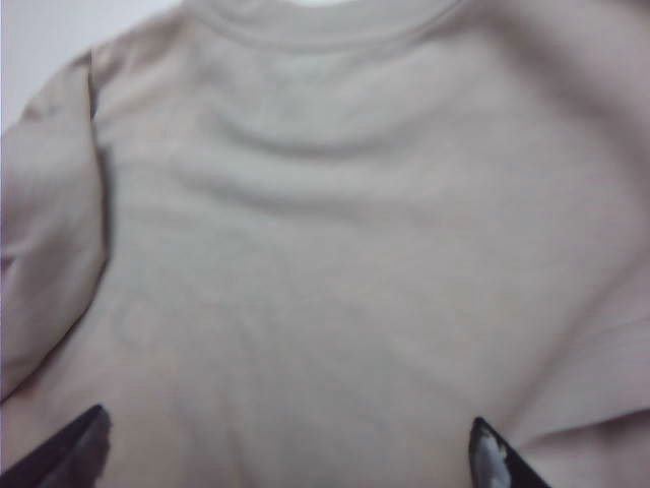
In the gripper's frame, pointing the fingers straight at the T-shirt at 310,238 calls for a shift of 3 millimeters to the left and 30 millimeters down.
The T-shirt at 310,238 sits 128 millimeters from the gripper's fingertips.
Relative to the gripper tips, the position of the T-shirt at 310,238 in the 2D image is higher.
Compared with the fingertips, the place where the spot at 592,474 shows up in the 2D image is lower.
